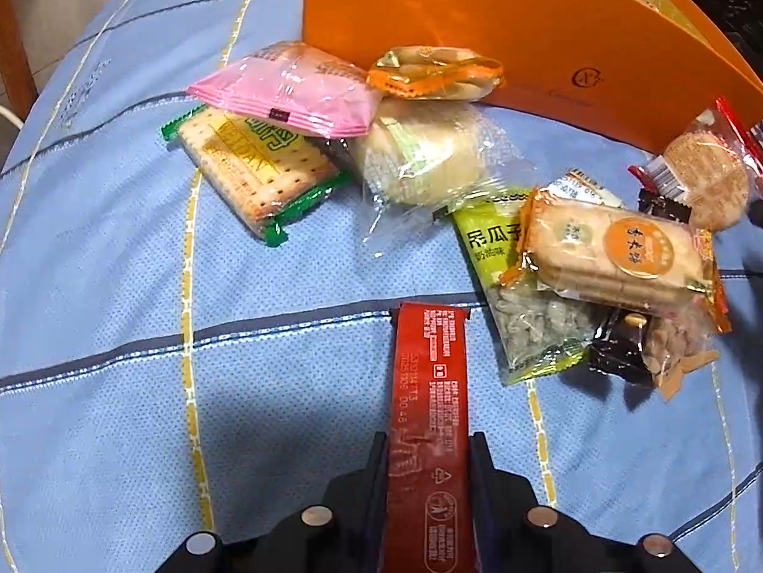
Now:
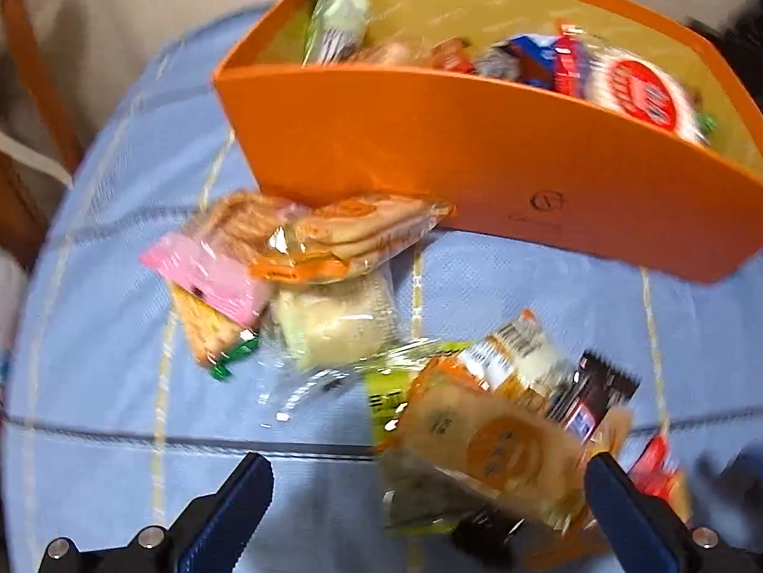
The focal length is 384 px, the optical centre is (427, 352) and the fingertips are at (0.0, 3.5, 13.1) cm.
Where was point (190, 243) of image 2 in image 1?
[268, 65]
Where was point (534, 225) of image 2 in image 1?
[567, 102]
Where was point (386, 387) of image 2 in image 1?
[485, 222]
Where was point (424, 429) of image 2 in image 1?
[555, 239]
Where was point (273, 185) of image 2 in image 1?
[327, 45]
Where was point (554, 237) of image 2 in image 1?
[579, 117]
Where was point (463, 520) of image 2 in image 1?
[588, 345]
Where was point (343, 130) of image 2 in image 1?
out of view
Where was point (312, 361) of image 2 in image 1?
[425, 185]
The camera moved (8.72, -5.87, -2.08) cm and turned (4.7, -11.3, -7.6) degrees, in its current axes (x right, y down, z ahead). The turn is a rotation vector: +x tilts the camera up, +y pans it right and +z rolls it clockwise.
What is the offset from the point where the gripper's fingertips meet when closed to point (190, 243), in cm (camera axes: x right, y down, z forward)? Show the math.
Same point in image 1: (268, 65)
Lens distortion: too large to triangulate
Depth ~ 15.3 cm
Right of the camera ~ -11.4 cm
Down from the camera ~ -5.2 cm
From the fingertips = (right, down, depth) - fingertips = (-11.4, -5.2, 15.3) - (0.0, 3.5, 13.1) = (-11.4, -8.7, 2.2) cm
Would closing now pinch that exact spot? no
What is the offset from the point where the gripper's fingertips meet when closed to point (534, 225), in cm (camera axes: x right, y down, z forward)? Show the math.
Same point in image 1: (567, 102)
Lens distortion: too large to triangulate
Depth ~ 21.0 cm
Right of the camera ~ 6.2 cm
Down from the camera ~ -7.4 cm
From the fingertips = (right, down, depth) - fingertips = (6.2, -7.4, 21.0) - (0.0, 3.5, 13.1) = (6.2, -10.9, 7.9) cm
Would closing now pinch that exact spot? no
